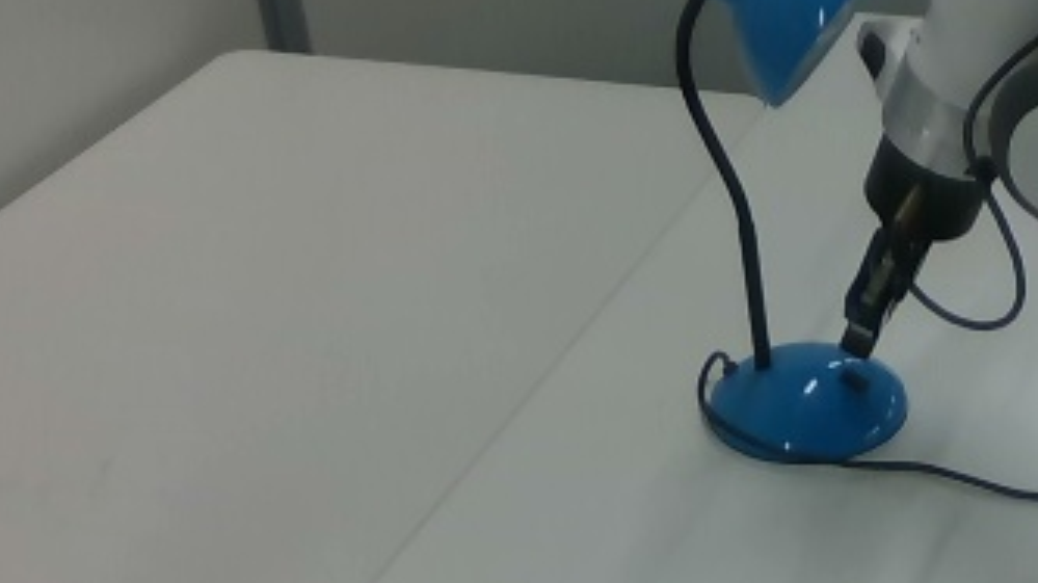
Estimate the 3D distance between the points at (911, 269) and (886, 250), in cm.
2.9
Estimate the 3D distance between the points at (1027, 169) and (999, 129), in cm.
3.1
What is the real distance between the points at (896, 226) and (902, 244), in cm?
1.3
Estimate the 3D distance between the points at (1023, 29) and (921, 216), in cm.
14.4
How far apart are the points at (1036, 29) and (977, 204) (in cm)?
13.7
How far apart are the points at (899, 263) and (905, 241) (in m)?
0.015
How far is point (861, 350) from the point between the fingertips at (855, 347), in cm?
1.9
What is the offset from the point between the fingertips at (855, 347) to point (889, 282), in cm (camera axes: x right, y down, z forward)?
1.6, -3.3, -8.7
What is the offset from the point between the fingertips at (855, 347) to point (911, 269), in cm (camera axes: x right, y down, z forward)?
3.0, -4.1, -8.3
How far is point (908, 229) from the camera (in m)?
1.157
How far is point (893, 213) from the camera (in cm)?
115.5
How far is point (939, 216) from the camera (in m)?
1.147
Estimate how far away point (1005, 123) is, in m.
0.989
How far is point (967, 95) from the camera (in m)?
1.077
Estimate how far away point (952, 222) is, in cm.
115.3
